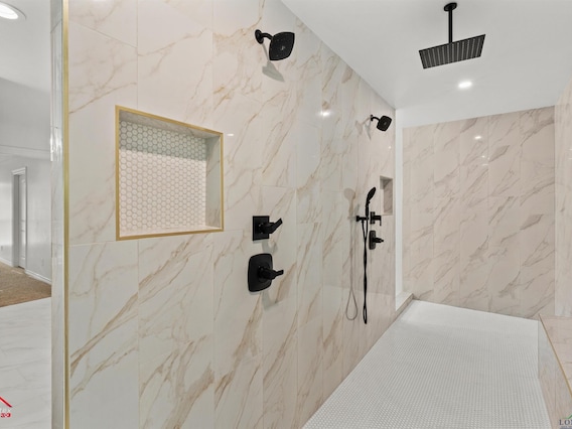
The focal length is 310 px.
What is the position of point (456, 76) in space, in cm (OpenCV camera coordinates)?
(157, -127, 289)

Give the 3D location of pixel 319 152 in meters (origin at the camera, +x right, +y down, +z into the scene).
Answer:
(0.23, -0.43, 2.16)

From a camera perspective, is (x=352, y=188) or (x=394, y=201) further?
(x=394, y=201)

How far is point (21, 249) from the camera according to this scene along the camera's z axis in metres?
6.28

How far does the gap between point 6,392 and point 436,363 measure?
350cm

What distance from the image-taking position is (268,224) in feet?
5.31

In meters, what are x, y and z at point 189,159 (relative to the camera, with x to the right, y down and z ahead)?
(-0.42, -0.24, 1.36)

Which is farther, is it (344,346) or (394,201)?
(394,201)

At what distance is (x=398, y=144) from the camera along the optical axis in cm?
481

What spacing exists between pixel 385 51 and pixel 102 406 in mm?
2719

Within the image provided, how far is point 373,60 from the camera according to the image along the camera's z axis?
8.43ft

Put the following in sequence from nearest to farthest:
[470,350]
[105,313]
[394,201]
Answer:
1. [105,313]
2. [470,350]
3. [394,201]

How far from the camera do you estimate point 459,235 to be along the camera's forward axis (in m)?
4.40

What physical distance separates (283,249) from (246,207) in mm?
409

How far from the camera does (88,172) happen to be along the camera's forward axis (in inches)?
37.1

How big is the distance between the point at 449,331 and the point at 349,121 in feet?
8.80

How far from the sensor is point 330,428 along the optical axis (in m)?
2.02

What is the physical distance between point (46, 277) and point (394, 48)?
661 centimetres

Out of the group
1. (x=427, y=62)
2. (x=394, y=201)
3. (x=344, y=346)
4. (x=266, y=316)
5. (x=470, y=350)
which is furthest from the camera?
(x=394, y=201)

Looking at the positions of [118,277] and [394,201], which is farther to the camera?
[394,201]

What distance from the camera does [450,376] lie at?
8.59 ft

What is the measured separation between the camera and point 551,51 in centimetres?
246

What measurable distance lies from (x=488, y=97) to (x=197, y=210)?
355 centimetres
